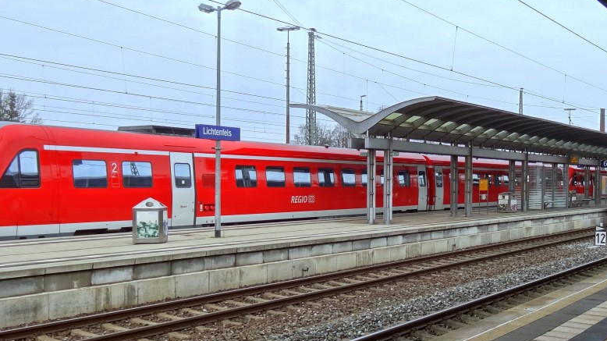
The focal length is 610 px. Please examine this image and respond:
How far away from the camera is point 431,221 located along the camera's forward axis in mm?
21826

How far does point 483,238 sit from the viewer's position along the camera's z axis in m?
21.4

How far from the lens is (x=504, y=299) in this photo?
10332 millimetres

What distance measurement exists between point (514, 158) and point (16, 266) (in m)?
21.5

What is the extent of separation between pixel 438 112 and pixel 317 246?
707 cm

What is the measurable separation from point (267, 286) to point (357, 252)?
14.0 ft

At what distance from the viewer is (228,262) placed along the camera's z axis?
12.8 metres

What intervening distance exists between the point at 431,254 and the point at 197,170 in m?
7.34

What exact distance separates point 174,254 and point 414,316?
15.7 feet

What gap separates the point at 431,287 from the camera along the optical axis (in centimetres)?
1265

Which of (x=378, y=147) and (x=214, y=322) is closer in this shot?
(x=214, y=322)

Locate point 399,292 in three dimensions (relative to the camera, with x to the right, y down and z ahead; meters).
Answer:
(1.90, 2.42, 12.16)

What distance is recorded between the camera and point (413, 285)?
13.0m

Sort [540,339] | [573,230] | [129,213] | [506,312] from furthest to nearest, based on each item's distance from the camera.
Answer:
[573,230], [129,213], [506,312], [540,339]

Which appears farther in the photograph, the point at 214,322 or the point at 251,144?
the point at 251,144

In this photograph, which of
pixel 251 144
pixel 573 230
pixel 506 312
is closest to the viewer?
pixel 506 312

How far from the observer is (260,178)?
2031cm

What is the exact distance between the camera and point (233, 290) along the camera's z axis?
11.7 metres

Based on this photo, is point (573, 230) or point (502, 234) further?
point (573, 230)

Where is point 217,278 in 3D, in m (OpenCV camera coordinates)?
(-1.71, 2.15, 12.38)

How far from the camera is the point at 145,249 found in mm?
12913

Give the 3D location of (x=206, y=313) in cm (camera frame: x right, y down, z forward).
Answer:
(-153, 226, 985)

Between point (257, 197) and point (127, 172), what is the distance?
16.2 ft
